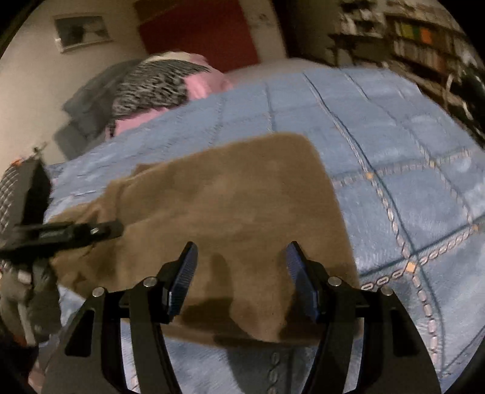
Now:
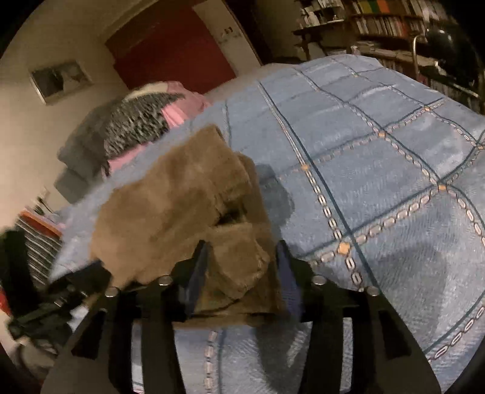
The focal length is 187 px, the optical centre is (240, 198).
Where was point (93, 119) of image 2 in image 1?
[107, 76]
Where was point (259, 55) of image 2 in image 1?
[288, 47]
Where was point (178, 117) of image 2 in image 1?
[201, 88]
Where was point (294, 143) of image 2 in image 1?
[354, 147]
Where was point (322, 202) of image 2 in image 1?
[390, 216]
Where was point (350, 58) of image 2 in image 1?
[395, 77]
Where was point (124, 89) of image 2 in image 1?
[143, 52]
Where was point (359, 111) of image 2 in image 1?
[412, 135]
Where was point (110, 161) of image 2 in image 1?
[117, 120]
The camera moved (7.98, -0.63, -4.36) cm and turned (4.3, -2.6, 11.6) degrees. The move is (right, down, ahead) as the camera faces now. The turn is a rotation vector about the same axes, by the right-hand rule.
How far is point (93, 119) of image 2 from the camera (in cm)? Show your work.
Match in image 1: (107, 76)
Lens distortion: too large to triangulate
Depth ~ 137.0 cm
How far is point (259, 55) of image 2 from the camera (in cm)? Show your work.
Match in image 1: (288, 47)
Lens distortion: too large to triangulate
Depth ~ 331.6 cm
